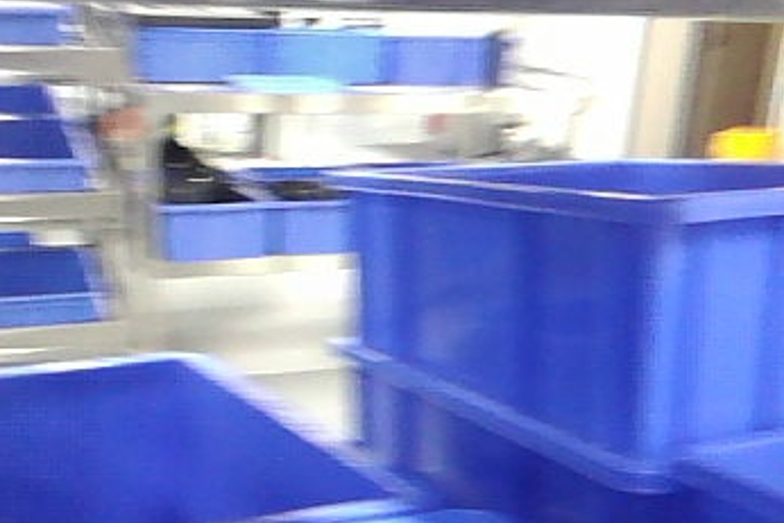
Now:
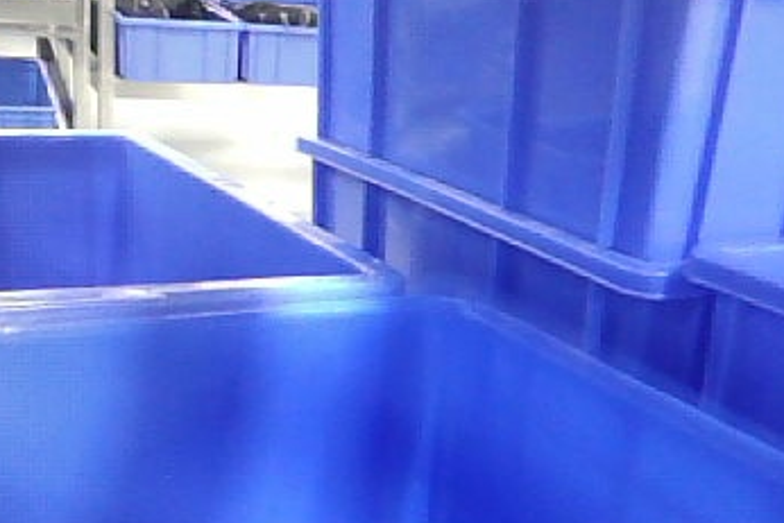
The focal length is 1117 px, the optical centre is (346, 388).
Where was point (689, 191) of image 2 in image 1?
[673, 400]
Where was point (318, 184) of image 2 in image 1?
[353, 383]
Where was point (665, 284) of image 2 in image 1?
[655, 480]
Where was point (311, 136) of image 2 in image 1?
[349, 339]
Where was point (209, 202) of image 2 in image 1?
[262, 422]
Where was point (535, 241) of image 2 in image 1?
[541, 443]
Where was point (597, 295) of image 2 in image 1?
[597, 490]
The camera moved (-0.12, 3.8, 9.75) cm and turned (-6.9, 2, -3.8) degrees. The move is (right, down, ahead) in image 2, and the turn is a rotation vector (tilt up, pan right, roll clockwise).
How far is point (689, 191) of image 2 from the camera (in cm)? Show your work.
In image 1: (673, 400)
Lens distortion: small
Corrected for the turn = (673, 400) rotated by (6.9, -2, 3.8) degrees = (635, 286)
Shift in y = 286 - 191 = 95 px
Pixels from centre = 286 - 388 = -102 px
Depth = (focal length * move down - pixels from centre * move ahead) / shift = (1117 * 3.8 - (-102) * 9.75) / 95 = (4244.6 - (-994.5)) / 95 = 5239.1 / 95 = 55.1 cm
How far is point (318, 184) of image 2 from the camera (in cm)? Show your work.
In image 1: (353, 383)
Lens distortion: small
Corrected for the turn = (353, 383) rotated by (6.9, -2, 3.8) degrees = (319, 247)
Shift in y = 247 - 184 = 63 px
Pixels from centre = 247 - 388 = -141 px
Depth = (focal length * move down - pixels from centre * move ahead) / shift = (1117 * 3.8 - (-141) * 9.75) / 63 = (4244.6 - (-1374.75)) / 63 = 5619.35 / 63 = 89.2 cm
